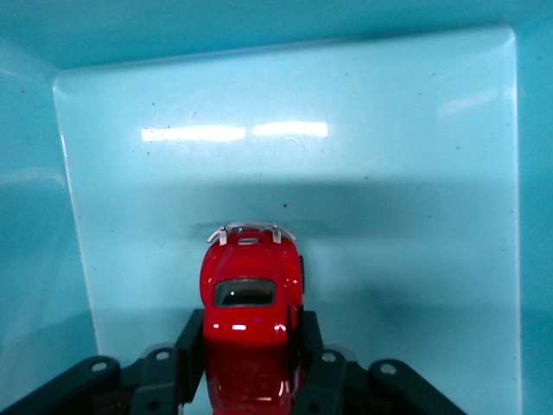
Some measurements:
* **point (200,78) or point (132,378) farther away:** Point (200,78).
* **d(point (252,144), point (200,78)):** 3.9 centimetres.
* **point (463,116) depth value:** 15.8 centimetres.
